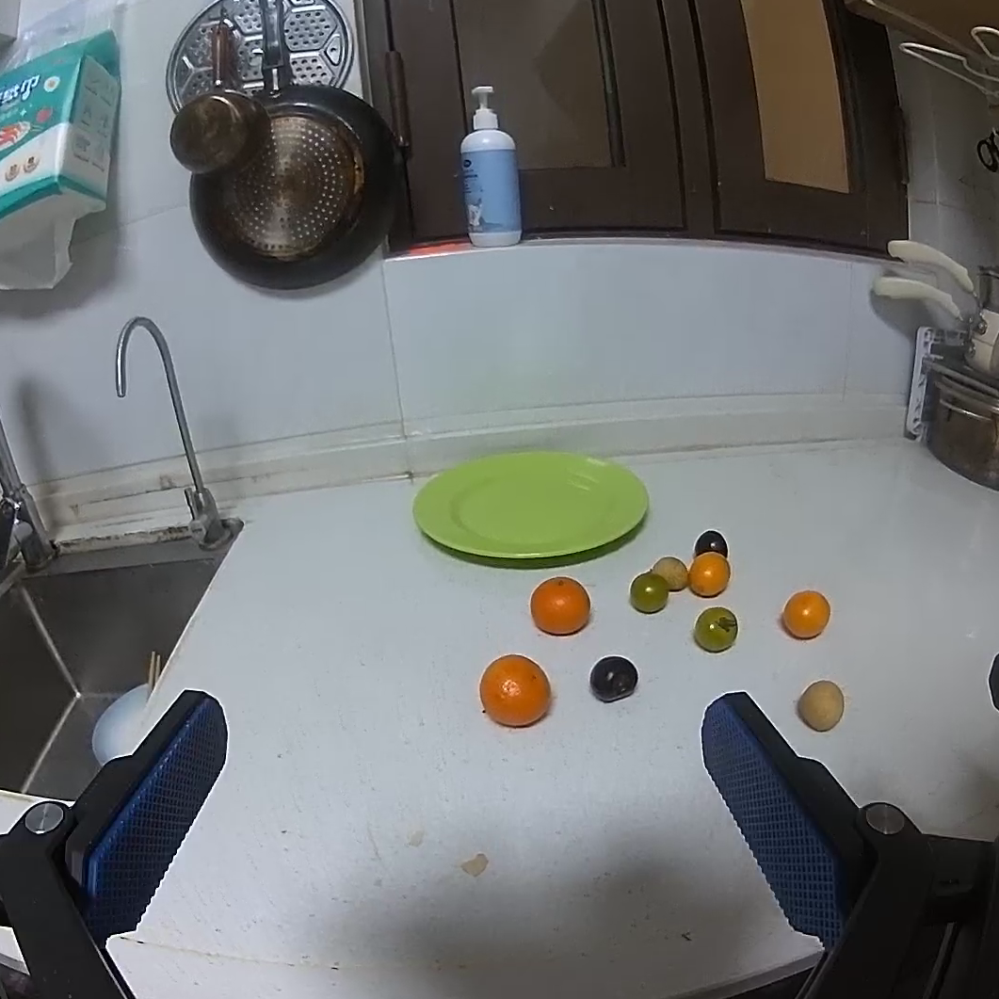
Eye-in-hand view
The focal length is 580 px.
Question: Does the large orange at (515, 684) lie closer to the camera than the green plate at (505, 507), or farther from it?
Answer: Closer.

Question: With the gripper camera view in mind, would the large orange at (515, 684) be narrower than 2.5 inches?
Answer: Yes.

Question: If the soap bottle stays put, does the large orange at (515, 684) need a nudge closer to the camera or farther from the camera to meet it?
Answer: Farther.

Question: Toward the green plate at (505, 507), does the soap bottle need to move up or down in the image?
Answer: Down.

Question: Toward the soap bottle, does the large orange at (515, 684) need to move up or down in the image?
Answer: Up.

